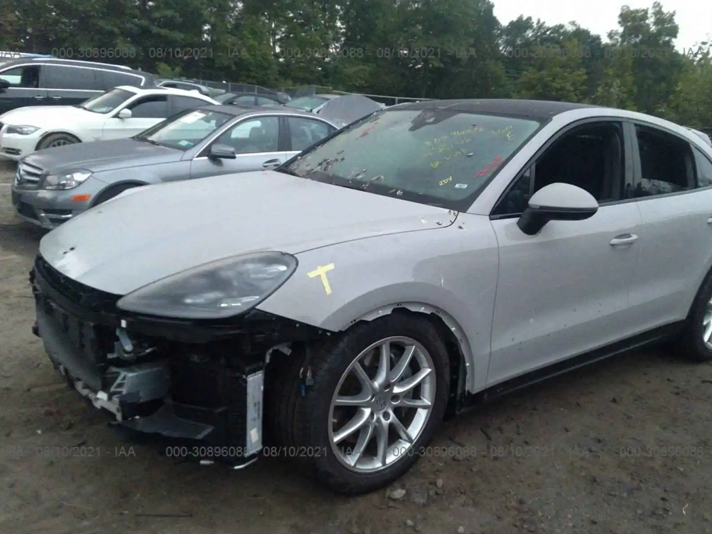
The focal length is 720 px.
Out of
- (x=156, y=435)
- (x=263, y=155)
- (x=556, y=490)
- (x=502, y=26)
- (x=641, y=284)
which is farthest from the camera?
(x=502, y=26)

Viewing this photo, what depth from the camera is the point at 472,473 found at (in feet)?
11.1

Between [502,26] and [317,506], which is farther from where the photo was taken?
[502,26]

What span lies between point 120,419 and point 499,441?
1.95 m

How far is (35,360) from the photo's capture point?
14.1 ft

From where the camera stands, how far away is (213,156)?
23.5 feet

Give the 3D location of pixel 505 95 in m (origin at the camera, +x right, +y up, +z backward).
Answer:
(9.98, 11.44, -48.07)

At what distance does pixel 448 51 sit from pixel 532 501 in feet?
165

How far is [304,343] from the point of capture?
9.15 feet

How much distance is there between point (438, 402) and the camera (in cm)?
327

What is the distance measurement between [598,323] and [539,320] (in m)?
0.55

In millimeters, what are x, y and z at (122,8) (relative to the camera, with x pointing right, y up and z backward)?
(-10095, 11199, -31996)

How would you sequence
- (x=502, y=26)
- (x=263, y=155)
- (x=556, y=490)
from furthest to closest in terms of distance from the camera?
1. (x=502, y=26)
2. (x=263, y=155)
3. (x=556, y=490)

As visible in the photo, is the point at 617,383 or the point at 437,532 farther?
the point at 617,383

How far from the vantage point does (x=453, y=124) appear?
4019mm

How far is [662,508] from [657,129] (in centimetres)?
235

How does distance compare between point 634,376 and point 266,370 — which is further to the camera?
point 634,376

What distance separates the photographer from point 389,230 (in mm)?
3108

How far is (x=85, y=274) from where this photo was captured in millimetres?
2959

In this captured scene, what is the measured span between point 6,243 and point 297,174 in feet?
13.8

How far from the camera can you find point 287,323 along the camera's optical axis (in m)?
2.66

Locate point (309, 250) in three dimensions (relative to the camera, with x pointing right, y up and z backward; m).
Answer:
(-0.18, 0.07, -2.87)

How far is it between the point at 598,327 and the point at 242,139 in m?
5.04
